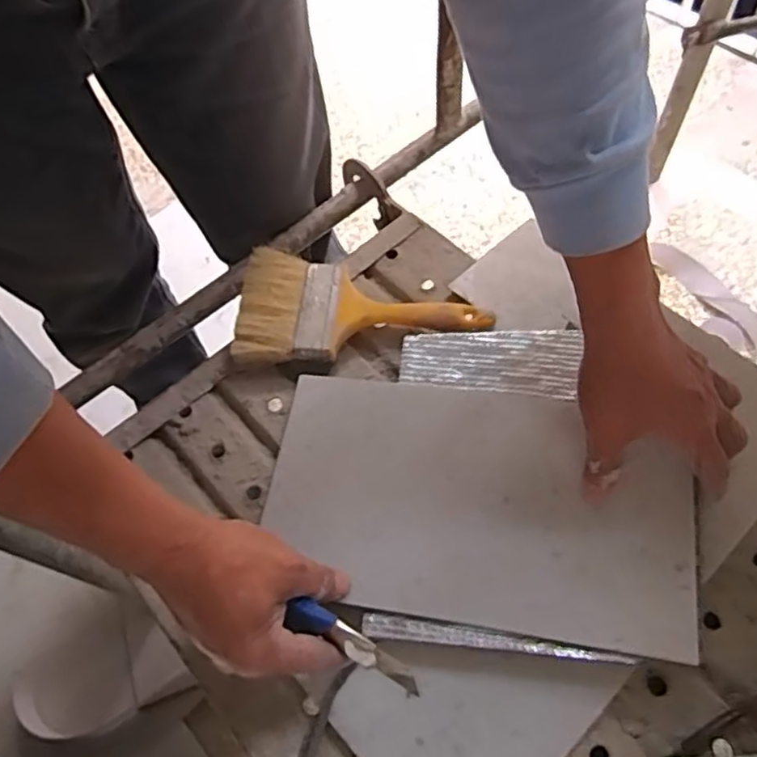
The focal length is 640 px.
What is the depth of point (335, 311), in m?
0.546
